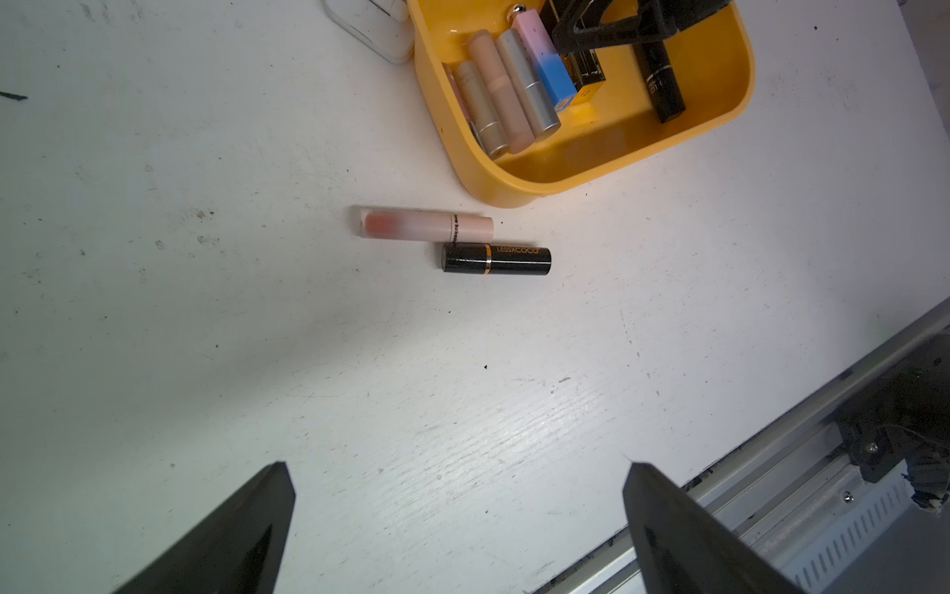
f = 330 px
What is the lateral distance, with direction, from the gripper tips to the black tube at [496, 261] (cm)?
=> right 1.9 cm
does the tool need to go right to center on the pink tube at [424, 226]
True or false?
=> false
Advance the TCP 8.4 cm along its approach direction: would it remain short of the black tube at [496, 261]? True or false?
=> true
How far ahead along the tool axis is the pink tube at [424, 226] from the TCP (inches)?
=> approx. 6.2 in
